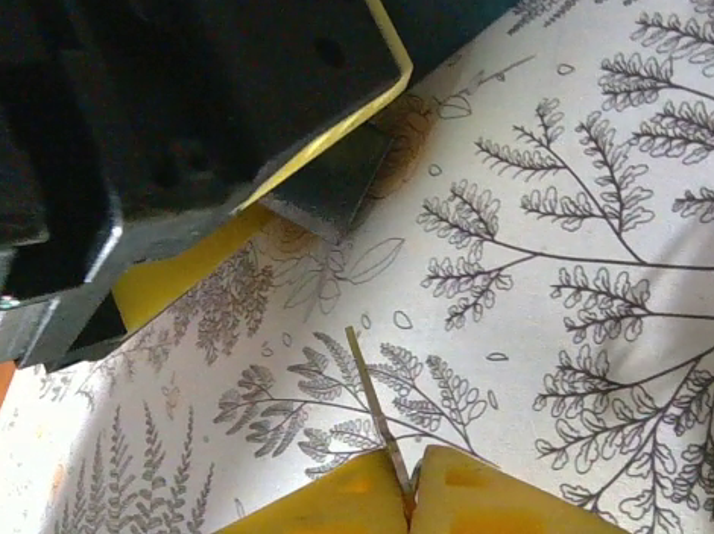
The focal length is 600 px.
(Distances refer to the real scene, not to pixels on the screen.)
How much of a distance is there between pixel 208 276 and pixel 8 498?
0.786 ft

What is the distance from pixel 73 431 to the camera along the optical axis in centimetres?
30.1

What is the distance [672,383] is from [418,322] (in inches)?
2.27

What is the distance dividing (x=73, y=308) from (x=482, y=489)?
2.70 inches

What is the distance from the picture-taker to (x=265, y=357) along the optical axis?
0.179 m

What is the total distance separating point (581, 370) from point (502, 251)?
3.1 cm

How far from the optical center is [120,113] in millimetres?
80

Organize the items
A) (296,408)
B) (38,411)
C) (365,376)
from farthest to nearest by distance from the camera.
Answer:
(38,411), (296,408), (365,376)

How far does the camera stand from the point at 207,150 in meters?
0.087

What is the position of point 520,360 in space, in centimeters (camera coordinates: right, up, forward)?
(3.0, -1.7, 10.8)

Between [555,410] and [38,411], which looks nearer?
[555,410]

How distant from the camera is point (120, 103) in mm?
81

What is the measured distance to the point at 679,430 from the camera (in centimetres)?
8.3

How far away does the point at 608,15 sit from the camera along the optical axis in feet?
0.374

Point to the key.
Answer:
(374, 398)

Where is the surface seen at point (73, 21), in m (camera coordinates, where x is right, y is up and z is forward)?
(-0.037, 0.032, 0.080)

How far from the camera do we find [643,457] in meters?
0.086

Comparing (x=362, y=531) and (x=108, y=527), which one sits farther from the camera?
(x=108, y=527)
